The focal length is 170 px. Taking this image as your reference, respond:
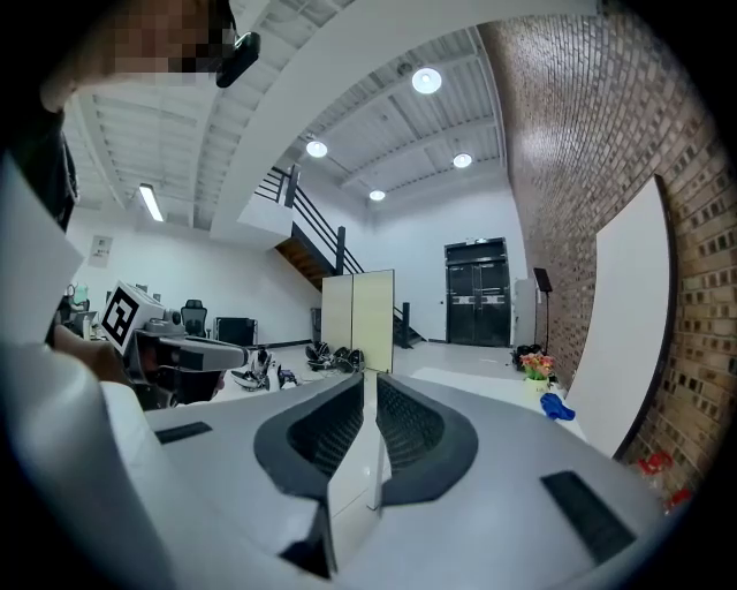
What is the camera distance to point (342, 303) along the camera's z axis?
3498 millimetres

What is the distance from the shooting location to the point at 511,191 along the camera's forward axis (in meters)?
4.116

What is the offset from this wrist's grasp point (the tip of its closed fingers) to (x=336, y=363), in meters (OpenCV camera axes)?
(-0.531, 1.181, 2.664)

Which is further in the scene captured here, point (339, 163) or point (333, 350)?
point (339, 163)

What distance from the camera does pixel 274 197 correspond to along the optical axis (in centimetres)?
319.1

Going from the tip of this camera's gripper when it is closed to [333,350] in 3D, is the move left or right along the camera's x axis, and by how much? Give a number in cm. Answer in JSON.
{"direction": "left", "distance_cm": 74.5}

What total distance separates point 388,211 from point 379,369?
6.184 m

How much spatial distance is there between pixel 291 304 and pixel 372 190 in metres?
5.515

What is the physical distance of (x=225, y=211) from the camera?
2.046 metres

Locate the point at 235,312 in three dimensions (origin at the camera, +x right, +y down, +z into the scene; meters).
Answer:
(-3.046, 0.512, 3.380)

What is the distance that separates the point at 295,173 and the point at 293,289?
9.818 ft

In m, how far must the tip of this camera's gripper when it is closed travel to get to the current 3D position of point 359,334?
3.201

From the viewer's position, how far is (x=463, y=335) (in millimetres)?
4978

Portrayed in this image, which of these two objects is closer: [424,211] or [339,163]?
[339,163]

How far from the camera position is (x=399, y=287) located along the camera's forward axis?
248.39 inches

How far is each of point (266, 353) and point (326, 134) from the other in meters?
5.434

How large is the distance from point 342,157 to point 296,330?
564.3 cm

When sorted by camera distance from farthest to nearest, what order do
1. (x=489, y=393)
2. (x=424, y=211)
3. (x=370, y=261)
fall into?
(x=370, y=261) > (x=424, y=211) > (x=489, y=393)

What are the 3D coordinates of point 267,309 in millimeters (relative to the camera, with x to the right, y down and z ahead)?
(-2560, 480, 4021)

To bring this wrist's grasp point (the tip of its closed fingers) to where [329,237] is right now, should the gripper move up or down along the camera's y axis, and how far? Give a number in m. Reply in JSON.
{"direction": "up", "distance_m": 1.386}

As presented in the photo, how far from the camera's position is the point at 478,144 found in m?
3.806

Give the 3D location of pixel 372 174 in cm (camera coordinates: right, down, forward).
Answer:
(14.0, -428.1, 570.6)

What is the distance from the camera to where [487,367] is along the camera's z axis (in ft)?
9.586

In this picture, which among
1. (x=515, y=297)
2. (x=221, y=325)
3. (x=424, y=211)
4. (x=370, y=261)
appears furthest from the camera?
(x=370, y=261)

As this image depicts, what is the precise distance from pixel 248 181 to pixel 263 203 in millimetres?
1286

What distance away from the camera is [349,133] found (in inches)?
154.22

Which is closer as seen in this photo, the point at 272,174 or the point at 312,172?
the point at 272,174
